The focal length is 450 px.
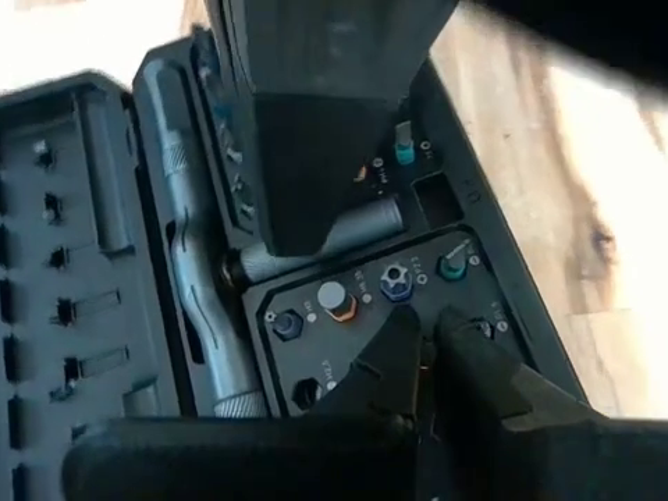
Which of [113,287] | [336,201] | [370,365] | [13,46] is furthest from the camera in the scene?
[13,46]

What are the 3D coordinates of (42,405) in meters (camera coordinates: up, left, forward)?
(-0.042, 0.079, 0.128)

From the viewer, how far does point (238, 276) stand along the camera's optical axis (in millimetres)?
122

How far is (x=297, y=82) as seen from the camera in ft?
0.26

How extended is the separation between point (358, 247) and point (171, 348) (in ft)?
0.18

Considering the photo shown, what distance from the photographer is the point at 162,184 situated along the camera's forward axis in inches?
5.28

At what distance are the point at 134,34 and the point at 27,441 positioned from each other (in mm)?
145

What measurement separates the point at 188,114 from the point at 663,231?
0.15 meters

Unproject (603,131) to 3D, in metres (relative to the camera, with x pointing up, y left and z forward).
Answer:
(0.040, -0.091, 0.145)

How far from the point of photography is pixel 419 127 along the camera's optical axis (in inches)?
5.18

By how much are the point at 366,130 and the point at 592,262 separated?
0.09 m

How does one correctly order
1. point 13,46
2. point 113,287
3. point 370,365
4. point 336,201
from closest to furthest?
point 370,365 < point 336,201 < point 113,287 < point 13,46

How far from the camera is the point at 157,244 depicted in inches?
5.27

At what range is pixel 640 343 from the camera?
123mm

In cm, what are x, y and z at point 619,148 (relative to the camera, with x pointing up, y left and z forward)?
(3.4, -9.5, 14.2)

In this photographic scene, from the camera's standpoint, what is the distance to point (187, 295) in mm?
121

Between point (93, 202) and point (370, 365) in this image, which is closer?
point (370, 365)

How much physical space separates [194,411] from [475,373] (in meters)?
0.08

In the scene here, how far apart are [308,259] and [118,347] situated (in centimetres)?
5.9

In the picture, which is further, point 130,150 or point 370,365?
point 130,150

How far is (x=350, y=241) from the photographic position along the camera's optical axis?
0.394 feet

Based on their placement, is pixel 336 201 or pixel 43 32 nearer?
pixel 336 201

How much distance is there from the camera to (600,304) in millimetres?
127
